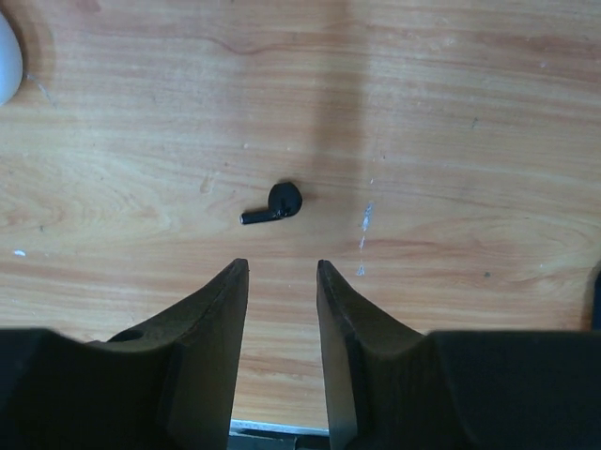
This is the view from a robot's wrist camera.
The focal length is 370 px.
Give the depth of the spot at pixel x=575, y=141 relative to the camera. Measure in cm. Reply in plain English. 15.2 cm, roughly.
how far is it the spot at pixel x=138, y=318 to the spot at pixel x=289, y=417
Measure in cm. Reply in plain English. 12.9 cm or so.
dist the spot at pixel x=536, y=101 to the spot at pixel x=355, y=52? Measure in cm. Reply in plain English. Roughly 7.6 cm.
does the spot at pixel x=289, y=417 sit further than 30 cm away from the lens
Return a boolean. False
